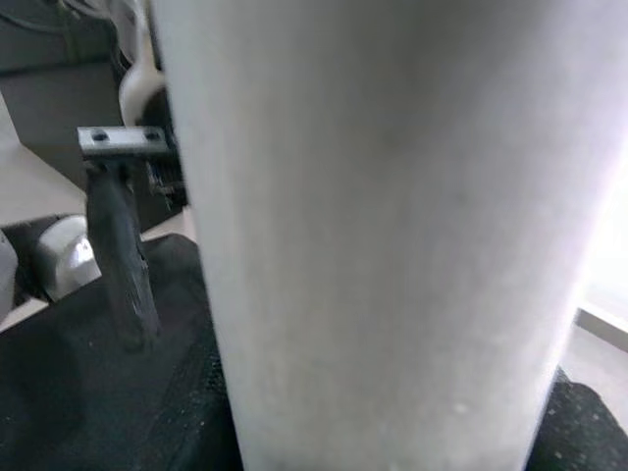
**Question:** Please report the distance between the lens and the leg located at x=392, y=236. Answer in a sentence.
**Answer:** The leg located at x=392, y=236 has a depth from the camera of 1.8 inches.

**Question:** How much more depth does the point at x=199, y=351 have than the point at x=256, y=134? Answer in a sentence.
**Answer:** How much farther the point at x=199, y=351 is than the point at x=256, y=134 from the camera: 1.1 inches.

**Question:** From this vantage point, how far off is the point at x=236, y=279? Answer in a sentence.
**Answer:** The distance from the camera to the point at x=236, y=279 is 2.2 inches.

